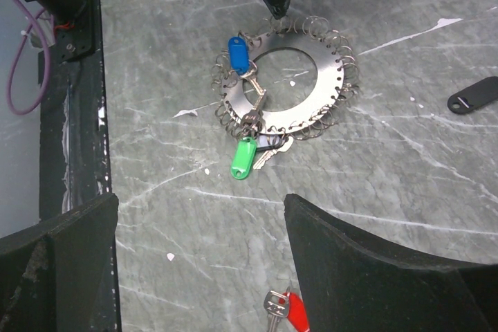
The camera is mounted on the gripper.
(1) How far are the fingers' ends from the green-tagged key in cm?
Solution: Around 20.0 centimeters.
(2) How far are the fingers' ends from the black tag at (476, 96) in cm?
Solution: Around 29.9 centimeters.
